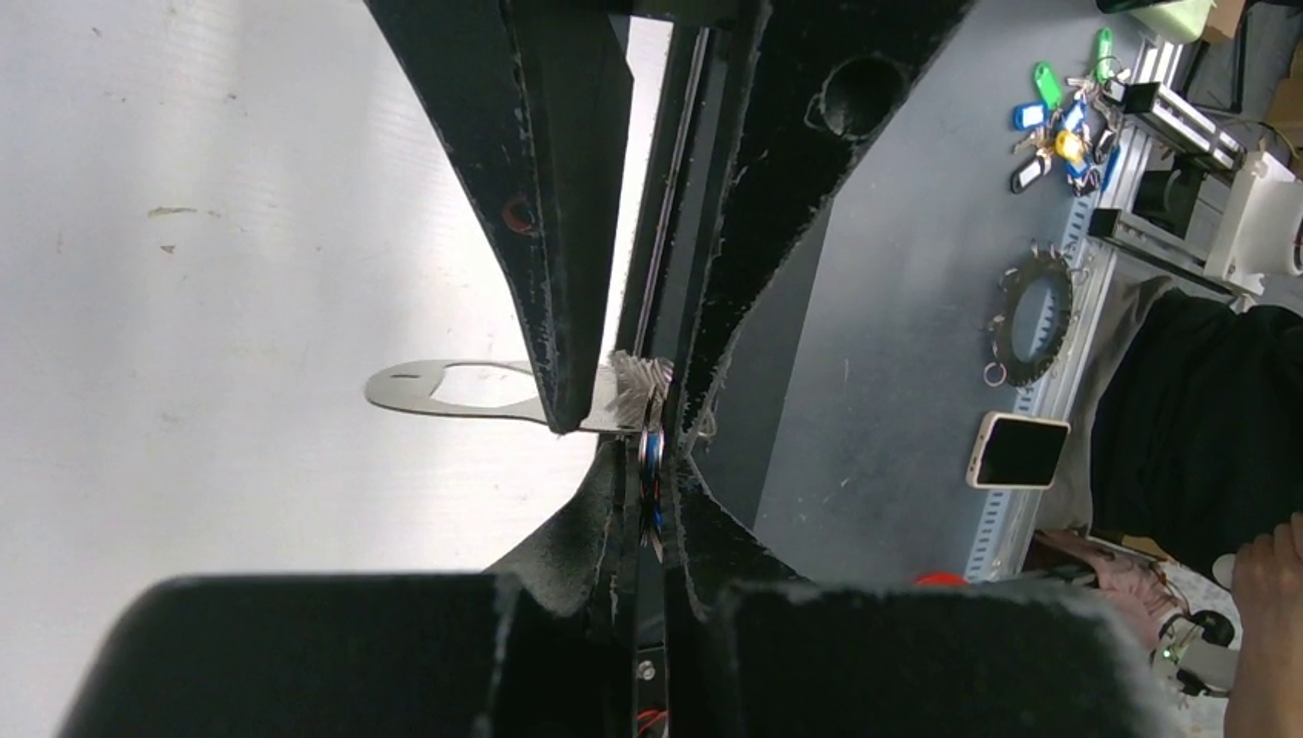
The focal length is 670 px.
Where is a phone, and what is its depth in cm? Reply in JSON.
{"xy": [1019, 442], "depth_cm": 70.0}
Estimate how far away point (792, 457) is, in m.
0.54
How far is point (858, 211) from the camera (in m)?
0.51
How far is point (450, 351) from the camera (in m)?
0.37
